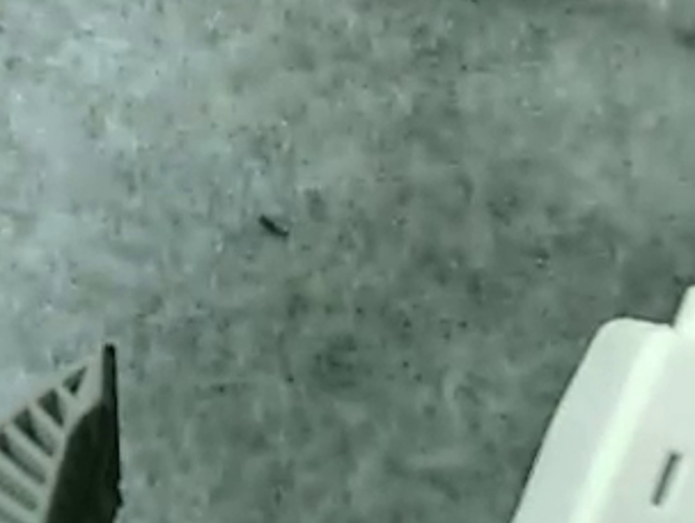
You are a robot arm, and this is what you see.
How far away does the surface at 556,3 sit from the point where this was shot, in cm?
15.5 centimetres
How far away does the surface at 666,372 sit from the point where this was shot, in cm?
13.9 centimetres
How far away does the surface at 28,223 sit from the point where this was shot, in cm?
14.0 centimetres
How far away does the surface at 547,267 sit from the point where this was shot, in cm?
15.6 centimetres
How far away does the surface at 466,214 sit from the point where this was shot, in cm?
15.4 centimetres
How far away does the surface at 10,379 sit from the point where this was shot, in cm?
14.0 centimetres
